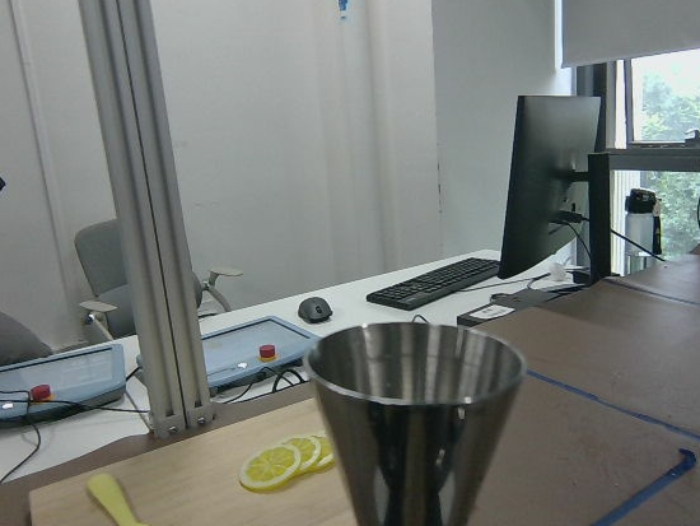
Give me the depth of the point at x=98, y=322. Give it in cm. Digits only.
209.5
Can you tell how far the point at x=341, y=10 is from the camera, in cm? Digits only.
258.4
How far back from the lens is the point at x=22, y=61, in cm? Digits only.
215.9
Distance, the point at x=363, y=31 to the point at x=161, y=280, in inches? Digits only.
88.4
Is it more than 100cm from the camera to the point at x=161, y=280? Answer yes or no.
No.
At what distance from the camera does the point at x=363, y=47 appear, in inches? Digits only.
102.8
